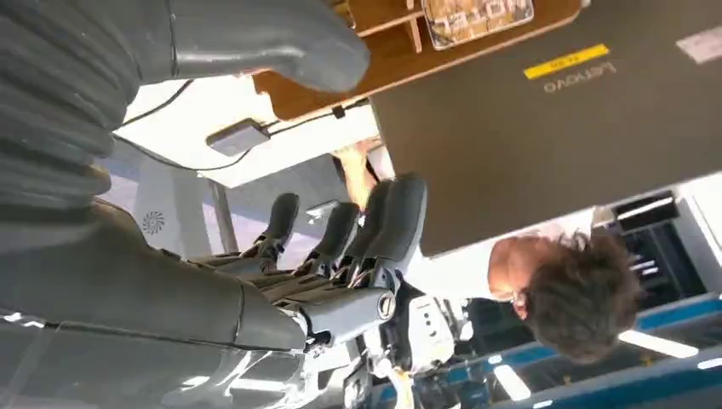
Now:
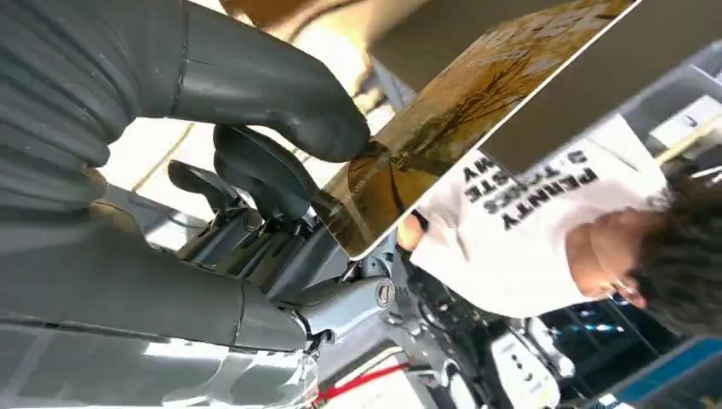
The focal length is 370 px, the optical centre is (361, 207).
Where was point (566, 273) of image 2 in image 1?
[485, 271]
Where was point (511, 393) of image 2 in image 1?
[413, 343]
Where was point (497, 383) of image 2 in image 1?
[405, 333]
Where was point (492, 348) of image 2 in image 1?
[410, 303]
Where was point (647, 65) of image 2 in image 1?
[556, 208]
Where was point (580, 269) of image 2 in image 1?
[495, 272]
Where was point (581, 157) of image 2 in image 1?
hidden
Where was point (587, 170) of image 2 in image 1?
hidden
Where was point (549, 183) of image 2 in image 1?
hidden
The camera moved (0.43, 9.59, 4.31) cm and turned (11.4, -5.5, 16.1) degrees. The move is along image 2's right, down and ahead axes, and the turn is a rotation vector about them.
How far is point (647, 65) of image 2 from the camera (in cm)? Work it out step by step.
Match in image 1: (556, 208)
Lens distortion: small
Without the rotation = (556, 208) rotated by (-11.4, 5.5, -16.1) degrees = (607, 220)
Parallax in y = 220 - 65 = 155 px
Pixels from centre = 220 - 207 = 13 px
Depth = (focal length * move down - pixels from centre * move ahead) / parallax = (370 * 9.59 - 13 * 4.31) / 155 = (3548.3 - 56.03) / 155 = 3492.27 / 155 = 22.5 cm
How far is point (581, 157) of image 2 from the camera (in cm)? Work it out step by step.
Match in image 1: hidden, so can't triangulate
Depth by eye ~ 87.7 cm
